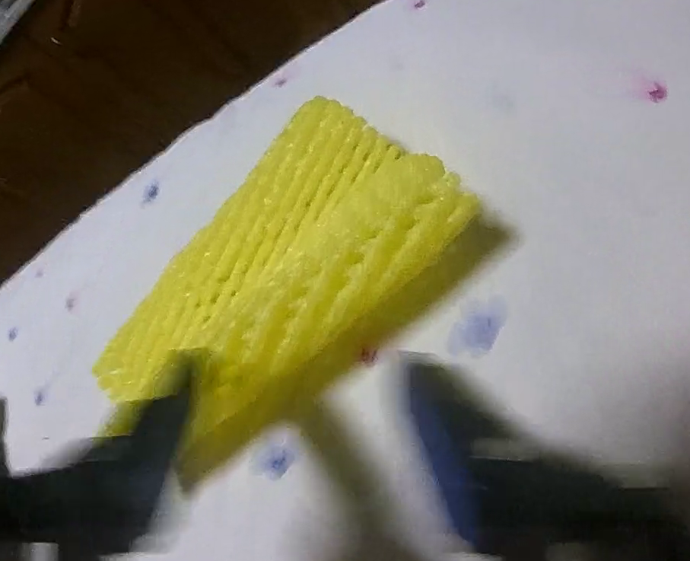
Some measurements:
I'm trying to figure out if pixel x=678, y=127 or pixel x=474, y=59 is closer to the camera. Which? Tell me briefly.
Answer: Closer: pixel x=678, y=127
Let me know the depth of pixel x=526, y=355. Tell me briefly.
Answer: 12.6 centimeters, roughly.
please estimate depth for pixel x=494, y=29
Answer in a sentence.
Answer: It's roughly 17.1 centimeters from the lens.
